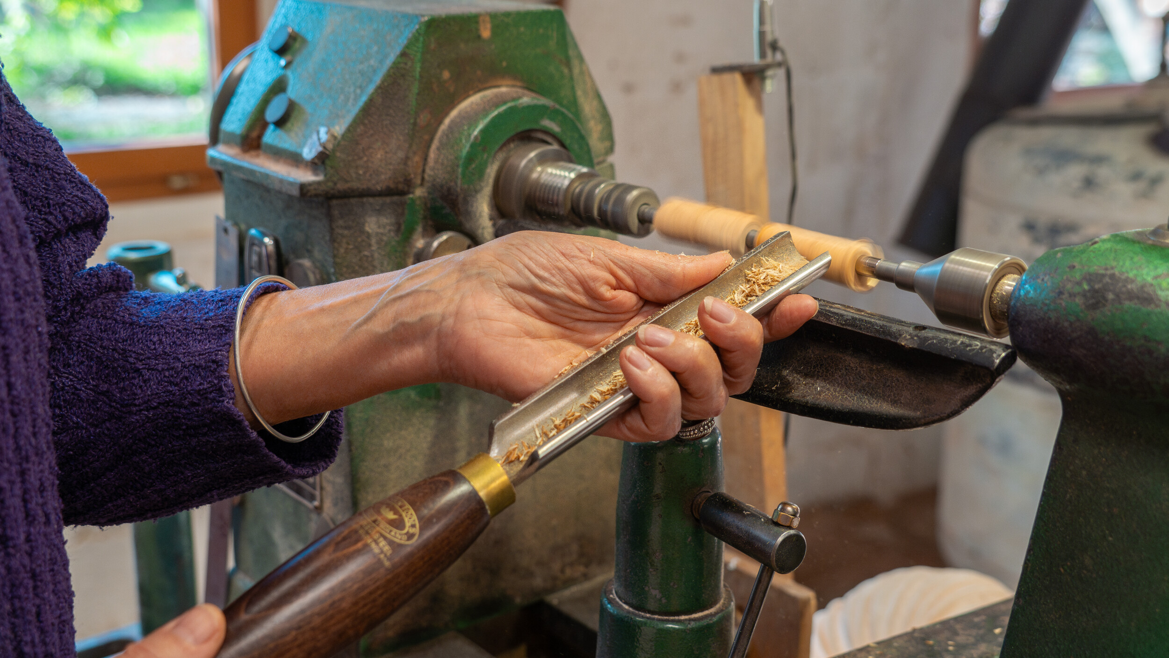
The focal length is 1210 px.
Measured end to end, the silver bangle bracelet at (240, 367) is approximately 68 mm.
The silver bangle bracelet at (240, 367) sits 497 mm from the camera.
